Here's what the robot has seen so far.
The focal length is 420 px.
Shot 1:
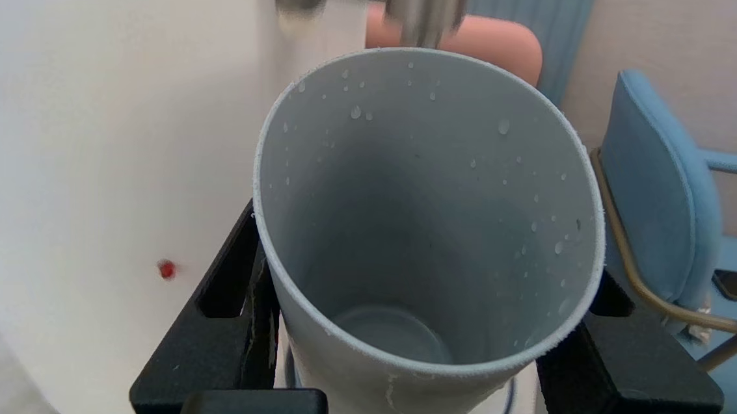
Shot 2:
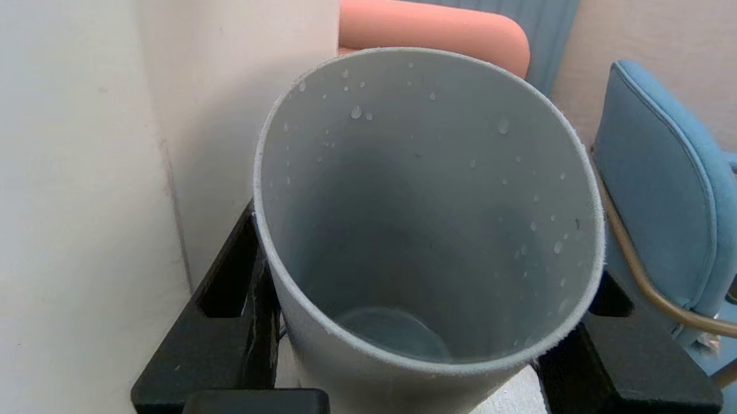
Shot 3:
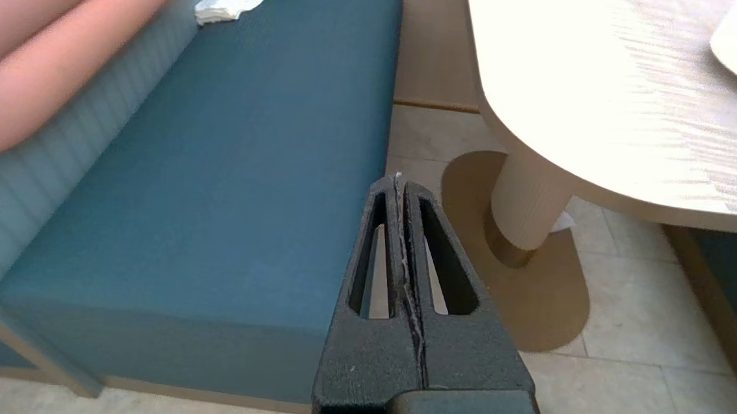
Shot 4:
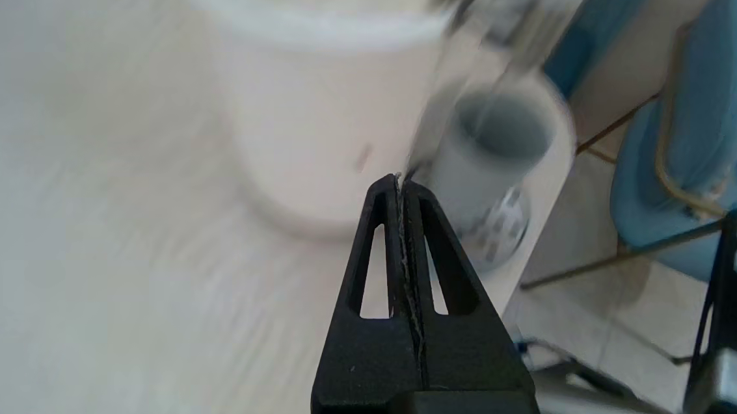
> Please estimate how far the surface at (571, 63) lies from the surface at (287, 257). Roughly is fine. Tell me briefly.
Looks like 995 mm.
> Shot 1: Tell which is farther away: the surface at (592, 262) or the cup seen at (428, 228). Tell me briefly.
Farther: the cup seen at (428, 228)
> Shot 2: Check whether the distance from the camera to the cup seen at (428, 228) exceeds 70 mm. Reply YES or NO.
YES
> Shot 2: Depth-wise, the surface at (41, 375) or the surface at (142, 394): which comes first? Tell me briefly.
The surface at (142, 394).
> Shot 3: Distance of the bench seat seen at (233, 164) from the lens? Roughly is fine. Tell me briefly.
Roughly 725 mm from the viewpoint.
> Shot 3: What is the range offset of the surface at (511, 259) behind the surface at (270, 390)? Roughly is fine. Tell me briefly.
That's about 443 mm.
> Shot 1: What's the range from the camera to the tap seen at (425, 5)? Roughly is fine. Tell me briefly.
Depth: 138 mm.
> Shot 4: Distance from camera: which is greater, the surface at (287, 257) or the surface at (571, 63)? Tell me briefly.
The surface at (571, 63) is deeper.
